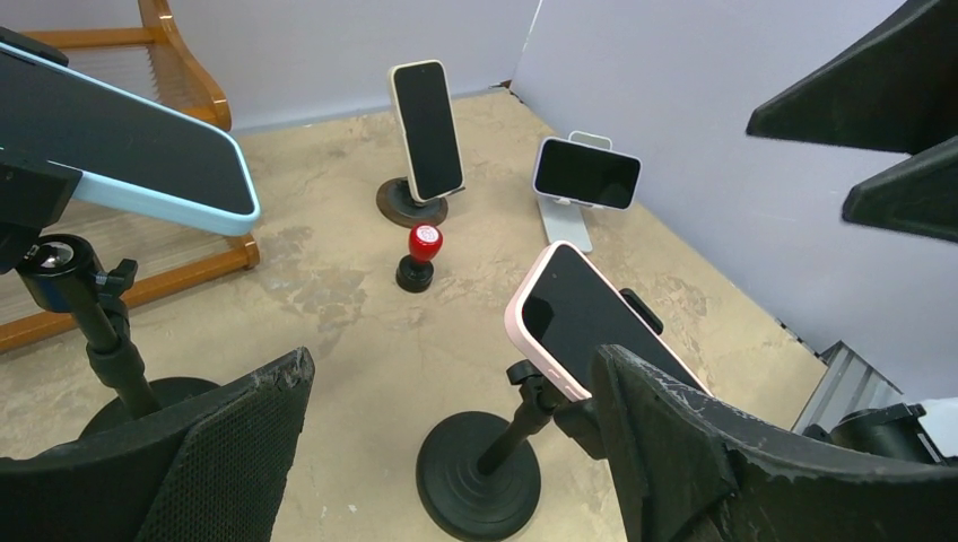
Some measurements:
distance left right from fingers to the black round-based phone stand near 480,505? Measure in centimeters. Tell me briefly. -> 0.3 centimetres to the right, approximately.
Robot, how far forward along the tool axis is the black round-based phone stand near 480,505 from your fingertips? Measure in centimeters. Tell me briefly. -> 4.9 centimetres more.
Horizontal alignment with the red-topped knob near 424,236 requires moving which way, left or right? Tell me briefly. -> Confirmed: left.
depth of the red-topped knob near 424,236
Measure in centimeters. Answer in a sentence. -> I'd say 49.7 centimetres.
